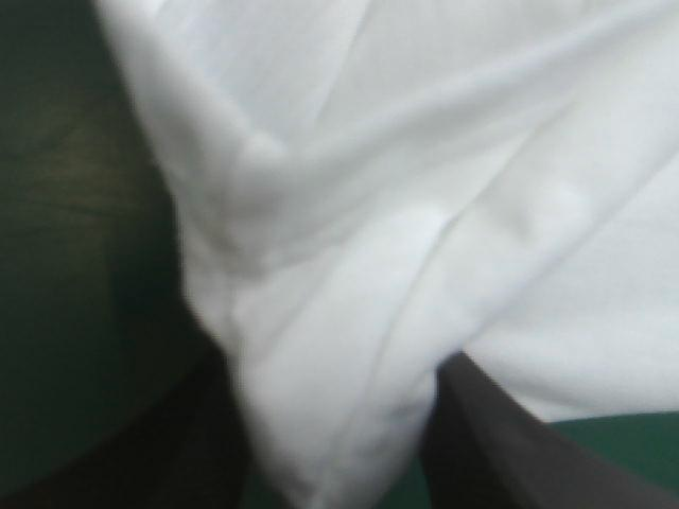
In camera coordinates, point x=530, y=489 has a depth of 0.062 m.
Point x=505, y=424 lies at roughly 0.079 m from the camera.
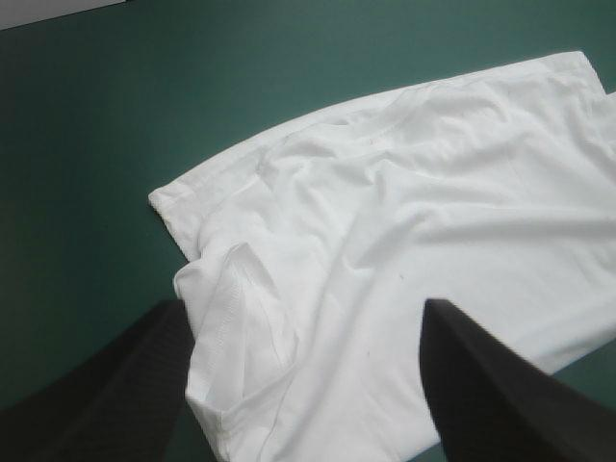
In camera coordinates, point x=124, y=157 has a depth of 0.481 m.
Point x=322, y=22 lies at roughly 0.578 m from the camera.
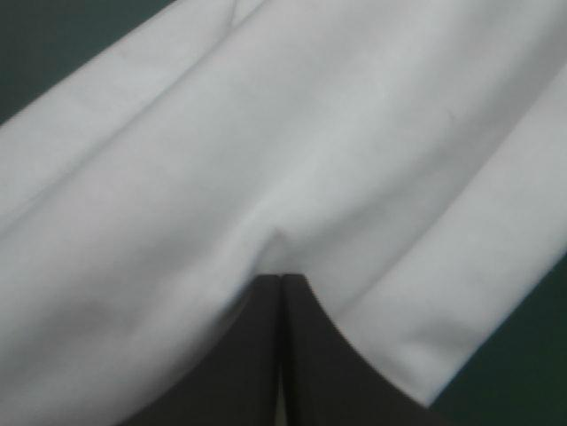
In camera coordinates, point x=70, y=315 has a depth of 0.108 m.
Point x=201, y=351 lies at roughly 0.116 m from the camera.
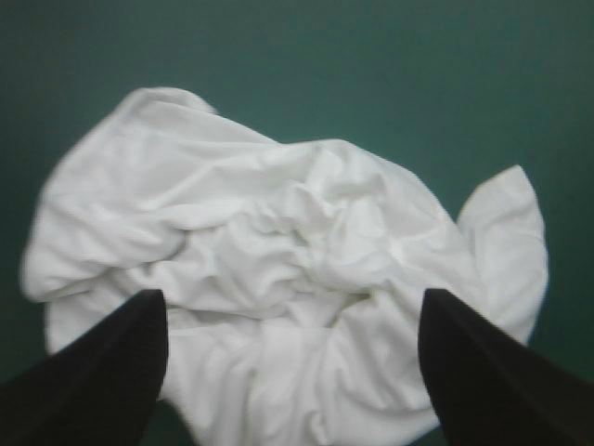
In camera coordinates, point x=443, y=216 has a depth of 0.357 m.
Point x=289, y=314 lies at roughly 0.339 m from the camera.
